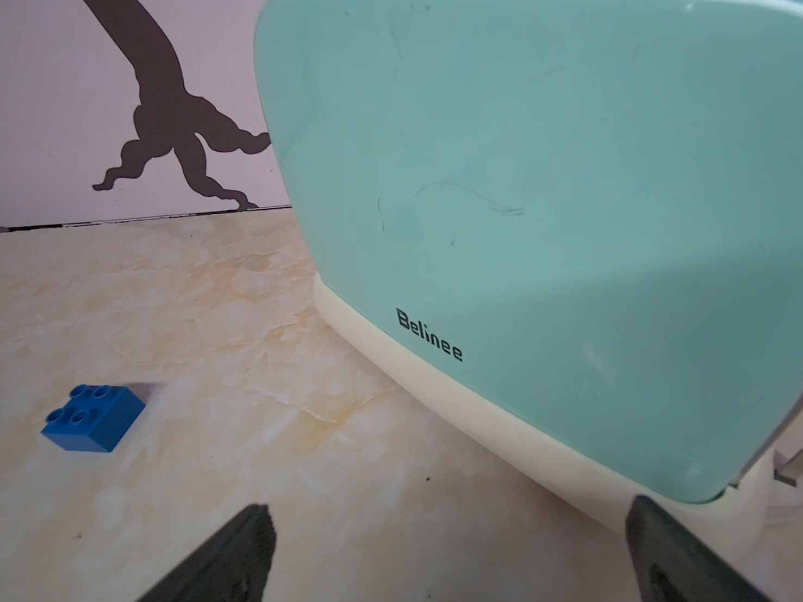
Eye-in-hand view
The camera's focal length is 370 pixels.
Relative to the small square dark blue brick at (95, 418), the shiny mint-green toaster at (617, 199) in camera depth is closer.
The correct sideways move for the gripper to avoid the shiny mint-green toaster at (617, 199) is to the left.
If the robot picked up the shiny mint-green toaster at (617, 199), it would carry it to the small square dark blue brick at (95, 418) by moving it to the left in the frame.
